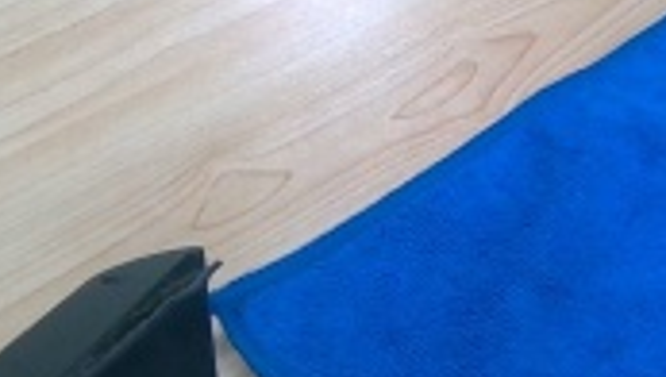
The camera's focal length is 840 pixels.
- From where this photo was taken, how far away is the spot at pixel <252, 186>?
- 246 mm.
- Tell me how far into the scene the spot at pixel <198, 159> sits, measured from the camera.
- 253 mm.
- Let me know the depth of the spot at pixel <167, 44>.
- 280 mm.
